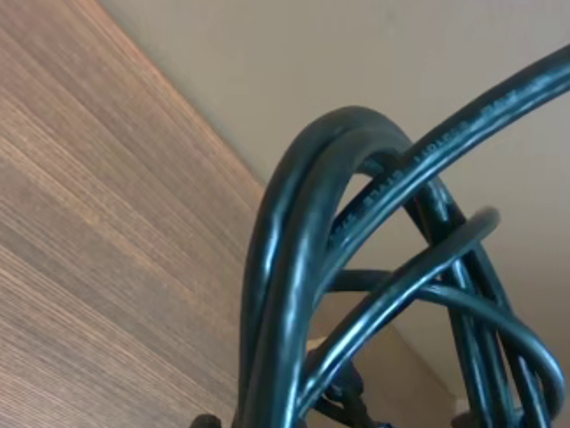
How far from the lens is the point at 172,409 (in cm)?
43.0

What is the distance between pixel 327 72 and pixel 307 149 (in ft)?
1.38

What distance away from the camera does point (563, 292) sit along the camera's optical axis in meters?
0.67

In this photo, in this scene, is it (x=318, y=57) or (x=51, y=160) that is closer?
(x=51, y=160)

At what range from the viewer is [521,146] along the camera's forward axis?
0.52m

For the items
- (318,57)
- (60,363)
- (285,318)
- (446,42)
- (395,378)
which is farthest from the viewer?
(395,378)

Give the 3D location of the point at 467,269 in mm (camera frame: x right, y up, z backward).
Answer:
(38, -12, -122)

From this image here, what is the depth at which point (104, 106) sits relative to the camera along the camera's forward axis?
0.45 meters

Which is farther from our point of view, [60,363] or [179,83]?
[179,83]

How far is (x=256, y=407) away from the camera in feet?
0.24

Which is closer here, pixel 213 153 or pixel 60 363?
pixel 60 363

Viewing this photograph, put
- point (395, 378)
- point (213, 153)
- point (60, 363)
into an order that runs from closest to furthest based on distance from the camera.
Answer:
point (60, 363), point (213, 153), point (395, 378)

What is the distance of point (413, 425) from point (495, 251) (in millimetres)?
287

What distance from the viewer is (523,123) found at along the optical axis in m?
0.50

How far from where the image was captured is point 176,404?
0.43 meters

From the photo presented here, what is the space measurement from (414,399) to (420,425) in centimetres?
3.7

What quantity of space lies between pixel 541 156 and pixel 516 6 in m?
0.15

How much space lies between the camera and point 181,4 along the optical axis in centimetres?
46.5

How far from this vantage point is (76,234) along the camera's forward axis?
396mm

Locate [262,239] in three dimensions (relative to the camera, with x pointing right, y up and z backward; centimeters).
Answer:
(-0.3, -0.4, -8.2)

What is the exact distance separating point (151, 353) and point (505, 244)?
0.40 meters

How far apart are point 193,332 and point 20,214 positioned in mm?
175

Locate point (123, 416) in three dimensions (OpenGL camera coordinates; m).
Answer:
(-0.115, -0.144, -0.389)
